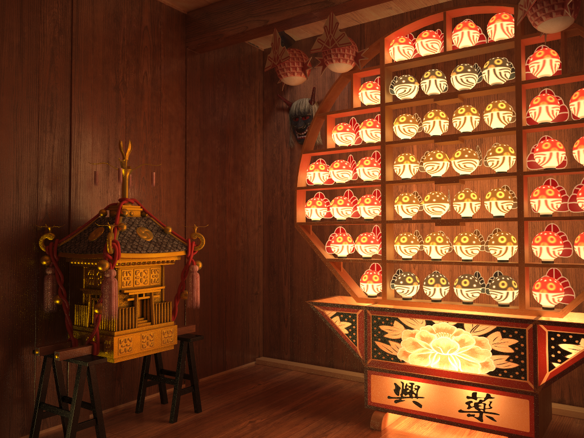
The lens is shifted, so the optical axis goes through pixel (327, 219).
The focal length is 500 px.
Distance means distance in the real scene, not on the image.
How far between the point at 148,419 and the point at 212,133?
1931 mm

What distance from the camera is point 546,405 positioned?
240 cm

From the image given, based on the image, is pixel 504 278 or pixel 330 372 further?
pixel 330 372

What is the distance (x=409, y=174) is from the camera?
2769mm

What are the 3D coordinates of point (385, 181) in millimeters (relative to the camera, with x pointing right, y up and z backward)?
(324, 209, -2818)

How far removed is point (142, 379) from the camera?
114 inches

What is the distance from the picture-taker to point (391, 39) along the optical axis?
2.88 metres

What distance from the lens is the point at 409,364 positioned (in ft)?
8.46

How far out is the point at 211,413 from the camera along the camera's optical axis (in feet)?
9.33

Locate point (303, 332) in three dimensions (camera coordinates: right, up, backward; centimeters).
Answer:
(-18, -86, -385)

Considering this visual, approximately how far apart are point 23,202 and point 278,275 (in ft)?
6.33

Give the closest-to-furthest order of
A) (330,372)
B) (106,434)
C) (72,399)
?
(72,399) < (106,434) < (330,372)

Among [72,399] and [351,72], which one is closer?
[72,399]

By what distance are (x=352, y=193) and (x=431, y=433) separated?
140 centimetres

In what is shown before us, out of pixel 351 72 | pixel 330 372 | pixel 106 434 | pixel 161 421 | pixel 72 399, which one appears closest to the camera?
pixel 72 399

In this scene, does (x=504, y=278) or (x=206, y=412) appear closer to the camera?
(x=504, y=278)

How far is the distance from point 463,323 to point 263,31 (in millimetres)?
2110

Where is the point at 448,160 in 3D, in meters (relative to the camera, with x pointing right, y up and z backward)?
(0.65, 0.31, -2.68)

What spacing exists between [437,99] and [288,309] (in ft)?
6.70

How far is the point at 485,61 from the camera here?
316cm

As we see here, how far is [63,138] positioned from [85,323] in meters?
0.99

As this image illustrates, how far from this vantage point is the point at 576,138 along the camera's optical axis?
2.87 meters

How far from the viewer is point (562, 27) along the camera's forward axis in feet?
7.10
